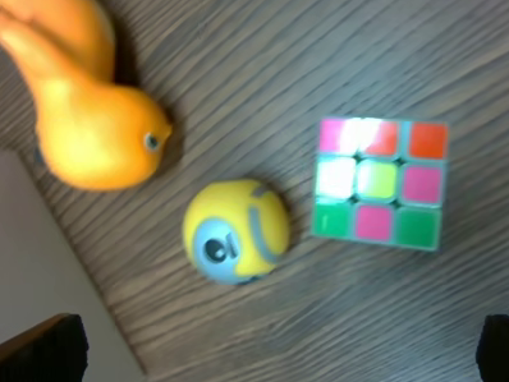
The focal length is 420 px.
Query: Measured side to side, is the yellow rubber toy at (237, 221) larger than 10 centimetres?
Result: No.
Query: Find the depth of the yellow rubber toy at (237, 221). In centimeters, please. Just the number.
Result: 20.4
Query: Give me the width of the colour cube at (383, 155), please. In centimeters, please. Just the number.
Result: 5.4
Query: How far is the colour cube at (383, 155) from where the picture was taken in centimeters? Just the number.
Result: 18.0
